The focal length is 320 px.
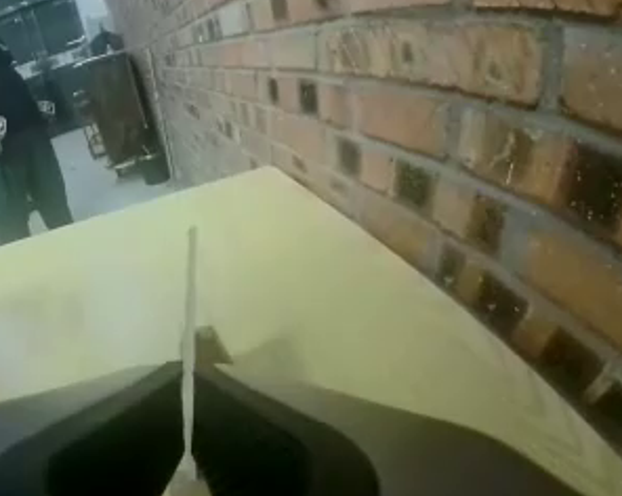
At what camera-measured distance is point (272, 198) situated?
462 millimetres

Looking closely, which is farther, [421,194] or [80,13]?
[80,13]

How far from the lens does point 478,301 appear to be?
29.1 cm

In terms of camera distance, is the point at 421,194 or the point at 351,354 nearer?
the point at 351,354

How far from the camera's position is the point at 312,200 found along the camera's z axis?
1.479 feet

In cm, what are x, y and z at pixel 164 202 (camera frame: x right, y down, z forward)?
(-22.9, -7.1, 46.3)

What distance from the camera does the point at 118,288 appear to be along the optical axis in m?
0.305

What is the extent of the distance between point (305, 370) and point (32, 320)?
29.0 centimetres

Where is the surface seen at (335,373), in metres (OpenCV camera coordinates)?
(0.021, 0.094, 0.246)

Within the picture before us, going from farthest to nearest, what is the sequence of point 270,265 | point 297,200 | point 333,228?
point 297,200 → point 333,228 → point 270,265

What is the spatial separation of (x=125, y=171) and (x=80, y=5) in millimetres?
3496

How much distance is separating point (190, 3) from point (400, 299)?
2.499 ft

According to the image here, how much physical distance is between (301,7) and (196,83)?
2.002 feet

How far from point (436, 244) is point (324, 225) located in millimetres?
137

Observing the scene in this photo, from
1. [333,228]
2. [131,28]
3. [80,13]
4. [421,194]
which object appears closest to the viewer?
[421,194]

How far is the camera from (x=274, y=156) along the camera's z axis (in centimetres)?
55.2

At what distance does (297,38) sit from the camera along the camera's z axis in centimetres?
35.2

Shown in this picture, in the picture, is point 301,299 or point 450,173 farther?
point 301,299

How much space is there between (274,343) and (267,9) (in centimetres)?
42.0

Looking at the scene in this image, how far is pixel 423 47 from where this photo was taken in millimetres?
232

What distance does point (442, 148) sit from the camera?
0.869 ft

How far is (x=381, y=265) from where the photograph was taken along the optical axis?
34.2cm

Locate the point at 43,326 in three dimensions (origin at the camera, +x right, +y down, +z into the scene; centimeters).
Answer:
(-26.9, 9.5, 24.9)
